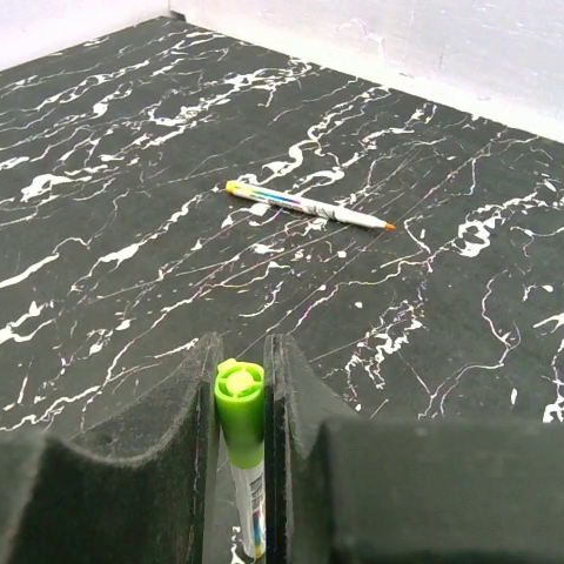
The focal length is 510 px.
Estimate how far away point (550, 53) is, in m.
0.453
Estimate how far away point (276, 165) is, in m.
0.439
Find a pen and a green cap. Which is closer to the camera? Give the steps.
Pen: pixel (237, 188), depth ≈ 40.0 cm
Green cap: pixel (241, 375), depth ≈ 11.8 cm
Comparison: 11.8 < 40.0
Closer: green cap
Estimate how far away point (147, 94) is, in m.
0.543
